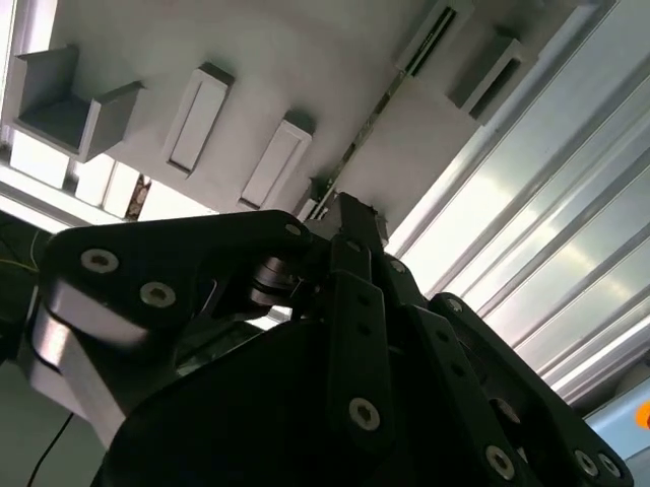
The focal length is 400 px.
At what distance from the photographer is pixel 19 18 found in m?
0.200

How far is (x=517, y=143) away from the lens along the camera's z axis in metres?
0.222

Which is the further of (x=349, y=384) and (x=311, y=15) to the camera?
(x=311, y=15)

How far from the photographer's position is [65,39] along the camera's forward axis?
19.6 cm

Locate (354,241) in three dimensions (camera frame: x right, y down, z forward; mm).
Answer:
(10, 0, 129)

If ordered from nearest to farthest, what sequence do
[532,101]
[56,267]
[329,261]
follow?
[56,267] < [329,261] < [532,101]

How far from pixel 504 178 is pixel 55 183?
0.885 ft

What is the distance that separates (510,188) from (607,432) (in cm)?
21.1

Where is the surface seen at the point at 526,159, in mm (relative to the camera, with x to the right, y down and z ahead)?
(115, -46, 226)

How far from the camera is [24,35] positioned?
0.204 meters

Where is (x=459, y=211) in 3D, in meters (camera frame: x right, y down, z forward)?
(0.083, -0.018, 0.245)

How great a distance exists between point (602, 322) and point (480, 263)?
0.107 meters

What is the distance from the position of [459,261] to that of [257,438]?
225mm

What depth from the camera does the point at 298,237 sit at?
0.116m

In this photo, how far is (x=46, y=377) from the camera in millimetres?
81

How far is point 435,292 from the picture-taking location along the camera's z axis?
27.8 cm

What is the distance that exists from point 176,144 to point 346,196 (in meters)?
0.103

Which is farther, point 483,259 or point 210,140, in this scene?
point 483,259

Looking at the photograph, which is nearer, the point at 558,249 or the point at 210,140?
the point at 210,140

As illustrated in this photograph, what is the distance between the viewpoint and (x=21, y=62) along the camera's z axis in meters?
0.168

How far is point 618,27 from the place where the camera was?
0.625 ft

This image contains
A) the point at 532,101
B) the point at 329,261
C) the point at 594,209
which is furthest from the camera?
the point at 594,209

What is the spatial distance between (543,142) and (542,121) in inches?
0.49
